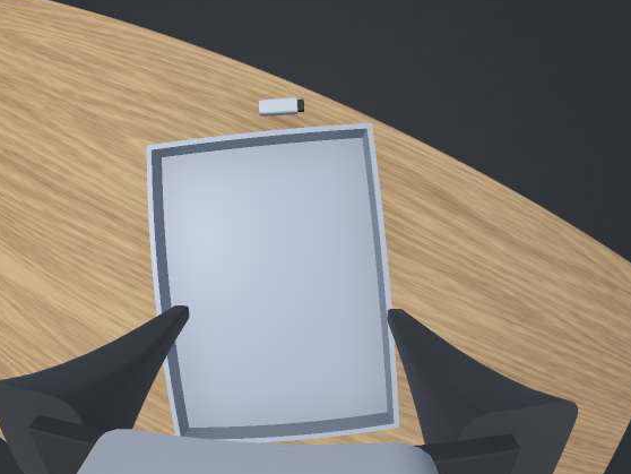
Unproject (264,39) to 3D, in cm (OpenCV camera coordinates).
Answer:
(-15.5, -59.6, 111.9)

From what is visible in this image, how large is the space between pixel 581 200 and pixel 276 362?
1213 millimetres

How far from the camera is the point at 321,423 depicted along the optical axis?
36.8cm

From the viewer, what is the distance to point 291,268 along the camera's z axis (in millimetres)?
382

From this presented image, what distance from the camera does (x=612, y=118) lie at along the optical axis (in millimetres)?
1161

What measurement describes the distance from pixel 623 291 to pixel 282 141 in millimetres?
443

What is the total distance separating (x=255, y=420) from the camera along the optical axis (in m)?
0.373

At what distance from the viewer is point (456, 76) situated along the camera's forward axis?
3.734 ft

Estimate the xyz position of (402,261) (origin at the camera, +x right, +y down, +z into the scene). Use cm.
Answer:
(8.4, 2.4, 38.9)

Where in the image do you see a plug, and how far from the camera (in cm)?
(281,106), 38.1 cm

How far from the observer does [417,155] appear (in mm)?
395

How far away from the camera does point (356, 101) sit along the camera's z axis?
1.120m

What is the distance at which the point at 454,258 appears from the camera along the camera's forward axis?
39.2cm

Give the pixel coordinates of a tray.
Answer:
[274, 284]

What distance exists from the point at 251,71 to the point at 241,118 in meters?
0.053
